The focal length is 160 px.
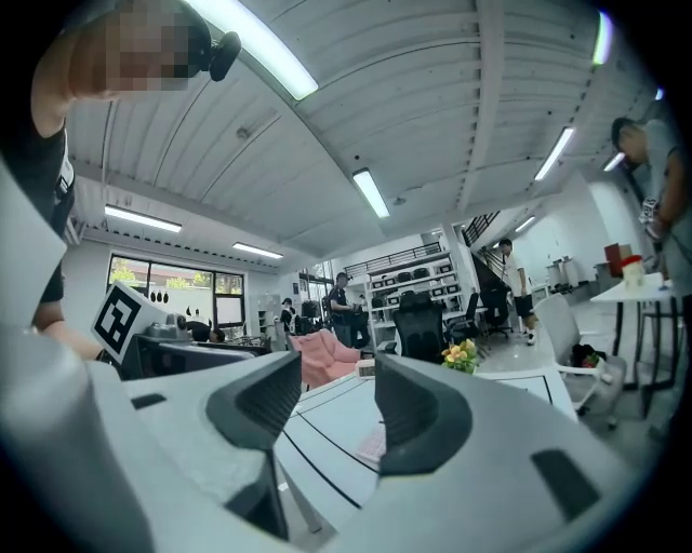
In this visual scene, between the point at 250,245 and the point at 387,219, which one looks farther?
the point at 387,219

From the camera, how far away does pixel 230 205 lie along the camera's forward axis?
7.108 ft

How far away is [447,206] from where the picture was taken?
123.59 inches

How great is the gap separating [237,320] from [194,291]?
147.2cm

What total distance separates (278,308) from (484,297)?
16.409ft

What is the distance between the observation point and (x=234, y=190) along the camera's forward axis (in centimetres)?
190.3

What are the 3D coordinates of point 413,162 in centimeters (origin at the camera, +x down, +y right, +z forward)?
(-163.6, 104.2, 194.1)

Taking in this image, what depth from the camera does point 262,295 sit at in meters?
4.560

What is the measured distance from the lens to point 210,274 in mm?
3812

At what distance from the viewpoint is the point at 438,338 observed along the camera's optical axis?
1410 millimetres

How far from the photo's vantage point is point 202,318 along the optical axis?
307.4cm

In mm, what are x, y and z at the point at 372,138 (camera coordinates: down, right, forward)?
(-1608, 371, 1549)

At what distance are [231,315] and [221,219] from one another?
3.047m

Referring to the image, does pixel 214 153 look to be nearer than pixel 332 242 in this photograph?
Yes

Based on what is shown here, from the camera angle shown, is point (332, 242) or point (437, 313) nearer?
point (437, 313)

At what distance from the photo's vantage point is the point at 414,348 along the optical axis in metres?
1.487

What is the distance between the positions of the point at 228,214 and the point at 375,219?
271.3 centimetres

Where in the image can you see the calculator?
[373,446]
